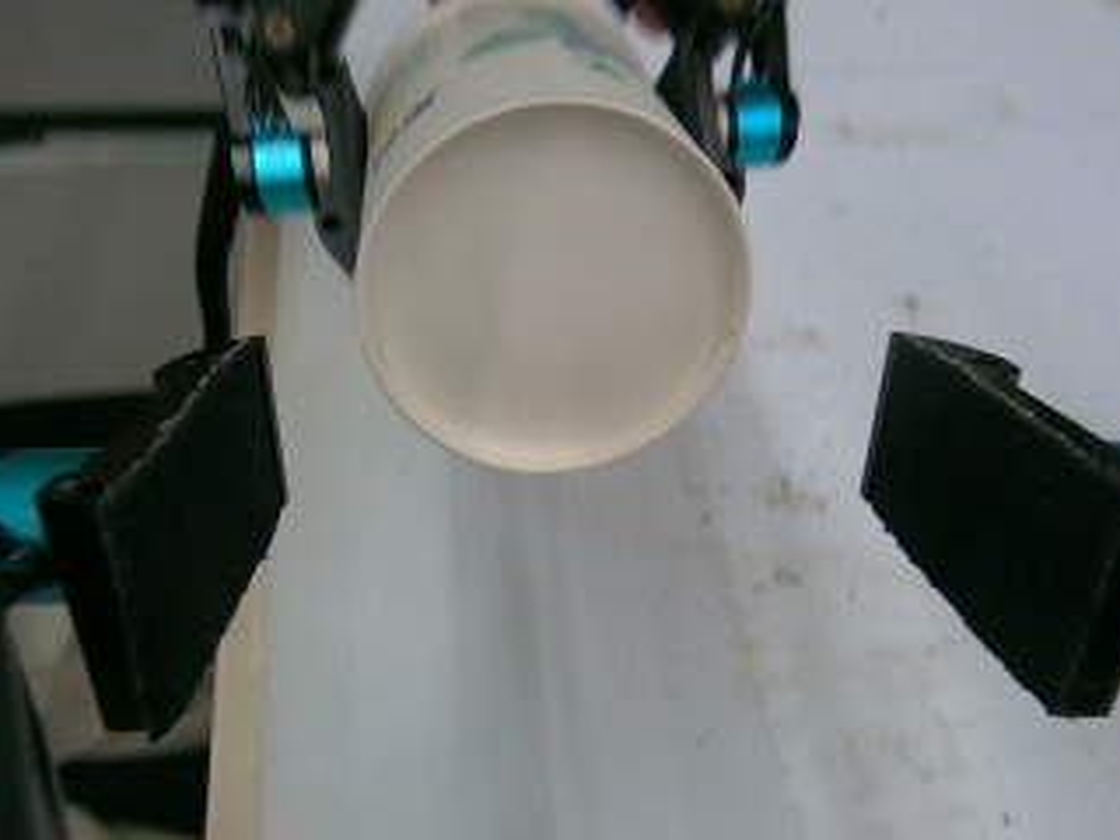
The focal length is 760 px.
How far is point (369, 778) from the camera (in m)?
0.205
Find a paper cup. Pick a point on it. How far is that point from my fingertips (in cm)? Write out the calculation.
Where the fingertips would meet: at (574, 463), depth ~ 11.2 cm
Paper cup: at (554, 278), depth ~ 10.3 cm
Ahead = object depth - fingertip depth = 10.3 - 11.2 = -0.9 cm
Right of the fingertips ~ -0.3 cm
Down from the fingertips ~ -2.6 cm
Distance = sqrt(ahead**2 + right**2 + down**2) = sqrt((-0.9)**2 + (-0.3)**2 + (-2.6)**2) = 2.8 cm
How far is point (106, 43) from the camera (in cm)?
166.7
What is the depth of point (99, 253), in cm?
128.0
